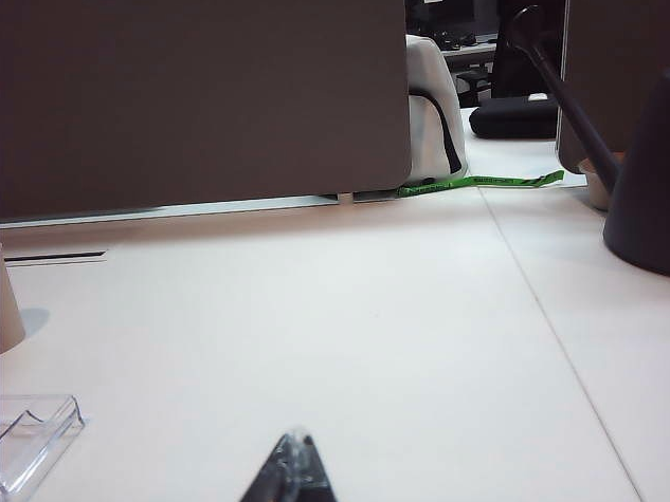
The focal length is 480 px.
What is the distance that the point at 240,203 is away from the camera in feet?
2.582

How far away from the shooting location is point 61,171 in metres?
0.736

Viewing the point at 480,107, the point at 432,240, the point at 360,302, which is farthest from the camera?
the point at 480,107

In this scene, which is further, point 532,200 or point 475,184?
point 475,184

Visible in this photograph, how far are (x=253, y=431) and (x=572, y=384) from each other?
8.76 inches

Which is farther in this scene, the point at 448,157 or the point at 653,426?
the point at 448,157

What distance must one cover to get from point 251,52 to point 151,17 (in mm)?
134

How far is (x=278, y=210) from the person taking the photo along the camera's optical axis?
2.411 feet

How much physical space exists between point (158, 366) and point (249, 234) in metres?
0.281

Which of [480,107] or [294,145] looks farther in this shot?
[480,107]

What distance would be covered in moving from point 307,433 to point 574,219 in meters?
0.437

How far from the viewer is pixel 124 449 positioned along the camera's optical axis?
32.9cm

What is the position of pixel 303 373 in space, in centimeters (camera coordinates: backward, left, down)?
(-37.9, 2.5, 9.7)

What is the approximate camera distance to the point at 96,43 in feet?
2.127

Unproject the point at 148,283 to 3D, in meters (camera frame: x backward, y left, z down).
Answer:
(-0.557, 0.214, 0.038)

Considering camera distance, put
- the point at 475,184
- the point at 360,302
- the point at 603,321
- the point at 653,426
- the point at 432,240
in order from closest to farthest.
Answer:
the point at 653,426
the point at 603,321
the point at 360,302
the point at 432,240
the point at 475,184

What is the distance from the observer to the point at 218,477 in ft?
0.981

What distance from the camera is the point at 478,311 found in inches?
16.91

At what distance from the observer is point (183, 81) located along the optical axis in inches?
25.96

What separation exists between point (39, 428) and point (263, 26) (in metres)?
0.509

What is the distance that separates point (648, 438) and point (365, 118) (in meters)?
0.495

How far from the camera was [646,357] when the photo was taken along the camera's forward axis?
35.0 cm

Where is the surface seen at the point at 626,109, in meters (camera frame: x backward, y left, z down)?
(-0.619, -0.376, -0.183)
